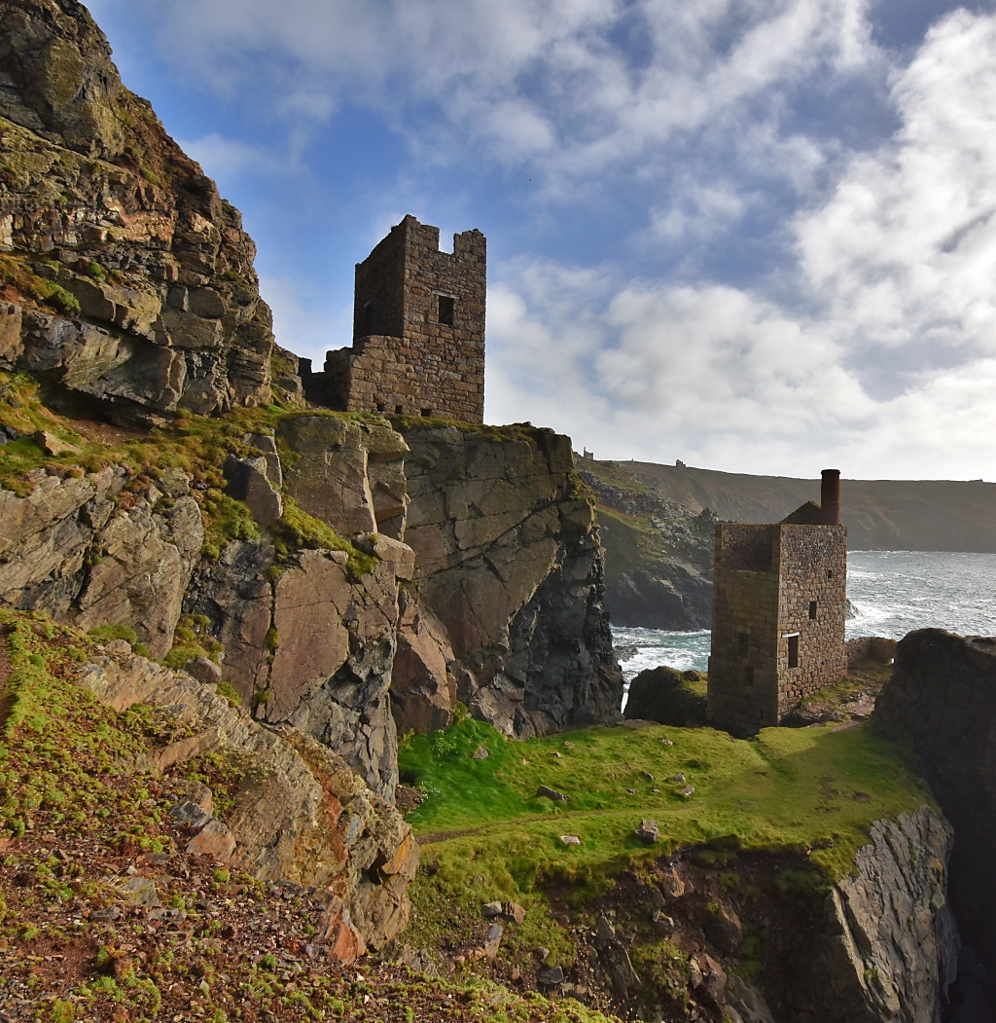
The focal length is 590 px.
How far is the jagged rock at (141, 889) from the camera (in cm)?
518.8
